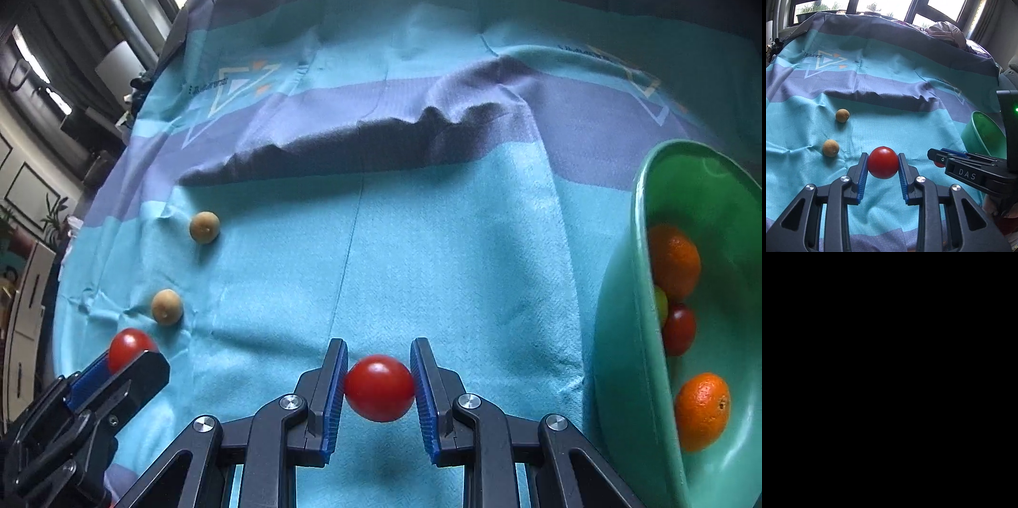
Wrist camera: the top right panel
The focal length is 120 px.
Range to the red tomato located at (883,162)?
0.102 meters
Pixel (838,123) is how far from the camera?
0.208 meters
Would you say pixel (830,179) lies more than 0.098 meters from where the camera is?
Yes
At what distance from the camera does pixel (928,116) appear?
0.291 meters
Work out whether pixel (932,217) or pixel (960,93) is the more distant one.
Pixel (960,93)
